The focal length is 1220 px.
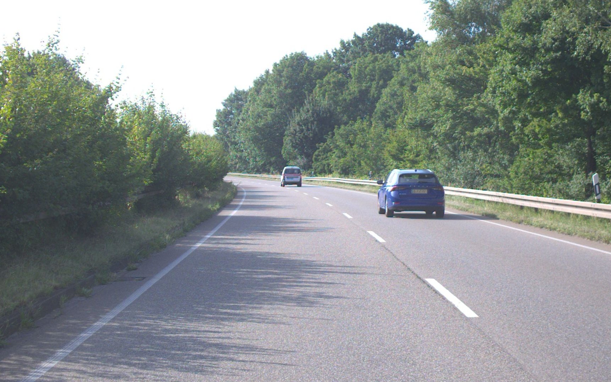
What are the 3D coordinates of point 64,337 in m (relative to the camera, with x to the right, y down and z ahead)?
(-2.15, 1.30, 10.91)

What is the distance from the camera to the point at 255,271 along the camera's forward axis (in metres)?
17.4

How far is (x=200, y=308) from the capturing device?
42.8 ft

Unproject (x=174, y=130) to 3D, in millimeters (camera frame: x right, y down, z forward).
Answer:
(-3381, -1539, 31507)

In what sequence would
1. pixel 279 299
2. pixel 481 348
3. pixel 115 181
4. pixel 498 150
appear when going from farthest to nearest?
pixel 498 150 → pixel 115 181 → pixel 279 299 → pixel 481 348

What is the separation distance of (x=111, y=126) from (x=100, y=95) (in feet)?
4.02

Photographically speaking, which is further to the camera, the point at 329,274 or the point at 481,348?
the point at 329,274

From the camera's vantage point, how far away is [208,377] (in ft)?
29.3

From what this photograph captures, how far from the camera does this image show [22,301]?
12.0m

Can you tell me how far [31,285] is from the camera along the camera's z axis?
1296 cm

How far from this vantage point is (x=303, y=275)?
17.0 meters

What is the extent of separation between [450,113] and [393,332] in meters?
47.7

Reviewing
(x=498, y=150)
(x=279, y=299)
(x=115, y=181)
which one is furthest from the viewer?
(x=498, y=150)

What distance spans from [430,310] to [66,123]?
7359 millimetres

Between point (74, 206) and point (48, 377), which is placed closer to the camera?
point (48, 377)

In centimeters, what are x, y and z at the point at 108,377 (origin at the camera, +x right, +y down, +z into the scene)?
(-143, 134, 883)

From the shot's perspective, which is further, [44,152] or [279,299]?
[44,152]

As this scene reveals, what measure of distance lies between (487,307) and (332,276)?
3.89m

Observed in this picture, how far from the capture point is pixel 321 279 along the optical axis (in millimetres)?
16398

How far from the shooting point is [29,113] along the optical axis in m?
16.7

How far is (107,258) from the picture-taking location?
17.0m

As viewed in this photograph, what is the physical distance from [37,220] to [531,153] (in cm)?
4030

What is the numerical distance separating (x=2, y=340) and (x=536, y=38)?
3052 cm
